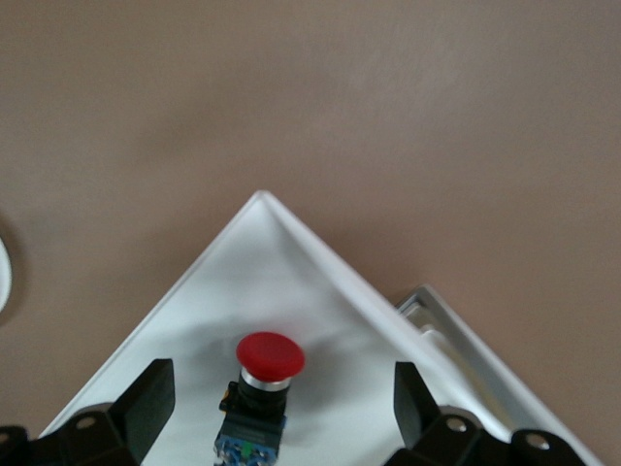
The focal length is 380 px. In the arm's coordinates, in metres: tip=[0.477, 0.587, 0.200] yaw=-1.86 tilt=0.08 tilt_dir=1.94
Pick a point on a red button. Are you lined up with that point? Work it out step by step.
Red button: at (270, 354)
Spot straight below the gripper: (299, 320)
Error right in the picture ≈ -0.015 m
Error up in the picture ≈ -0.013 m
Picture right, in the arm's axes = (cos(yaw), sin(yaw)) = (cos(-1.86), sin(-1.86)) = (-0.285, -0.958)
Picture up, in the arm's axes = (-sin(yaw), cos(yaw)) = (0.958, -0.285)
Move = error right × picture right + error up × picture up = -0.015 × (-0.285, -0.958) + (-0.013) × (0.958, -0.285) = (-0.008, 0.018) m
Target = tip + move = (0.477, 0.587) + (-0.008, 0.018) = (0.469, 0.605) m
Length of the move = √((-0.008)² + 0.018²) = 0.01970 m
Lined up (within 0.02 m)? 0.01970 < 0.02, so yes
